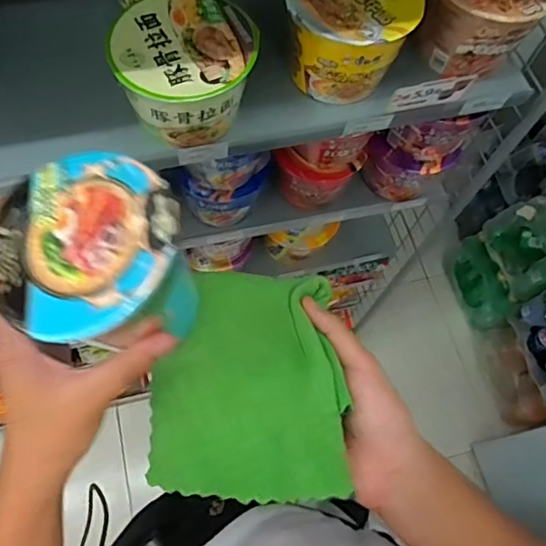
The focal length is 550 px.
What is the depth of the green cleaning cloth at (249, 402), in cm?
38.9
